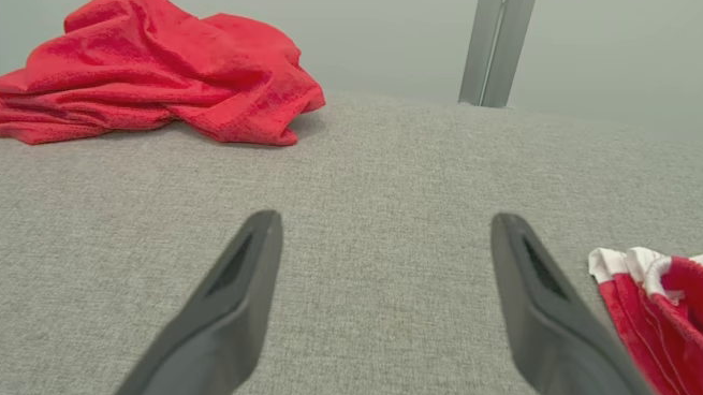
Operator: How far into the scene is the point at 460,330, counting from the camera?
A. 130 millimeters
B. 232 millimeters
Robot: B
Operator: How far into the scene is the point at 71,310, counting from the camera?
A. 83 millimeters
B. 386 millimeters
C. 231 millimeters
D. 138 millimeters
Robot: C
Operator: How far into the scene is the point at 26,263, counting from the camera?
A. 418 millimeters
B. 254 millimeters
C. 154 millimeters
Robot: B
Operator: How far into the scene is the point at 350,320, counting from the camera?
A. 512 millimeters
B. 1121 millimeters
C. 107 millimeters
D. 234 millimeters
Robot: D
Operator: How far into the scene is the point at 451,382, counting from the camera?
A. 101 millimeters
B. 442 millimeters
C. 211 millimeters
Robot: C
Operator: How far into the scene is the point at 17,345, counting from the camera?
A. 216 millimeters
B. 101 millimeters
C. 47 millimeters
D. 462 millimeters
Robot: A
